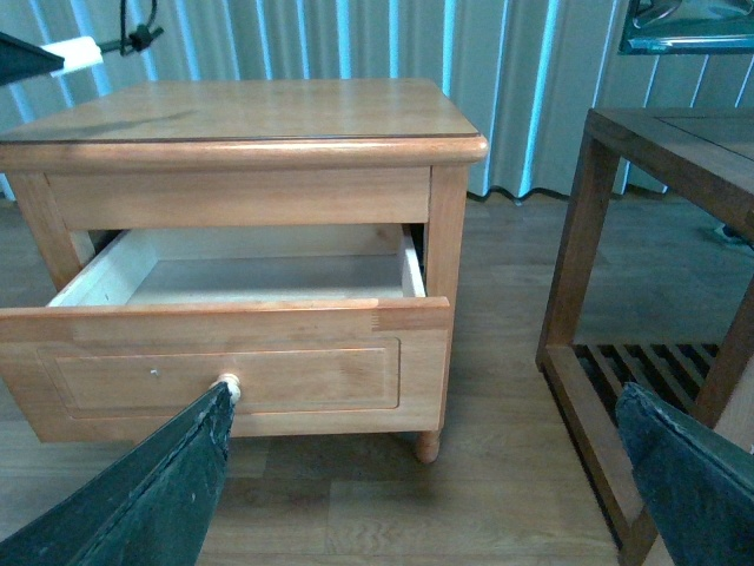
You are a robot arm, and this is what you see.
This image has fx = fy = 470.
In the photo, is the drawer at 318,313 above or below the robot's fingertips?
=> Above.
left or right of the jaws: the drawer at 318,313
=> Left.
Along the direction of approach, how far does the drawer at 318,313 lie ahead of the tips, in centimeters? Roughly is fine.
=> 23cm.
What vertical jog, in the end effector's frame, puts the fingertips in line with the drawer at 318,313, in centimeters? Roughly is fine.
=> Down: 13cm.
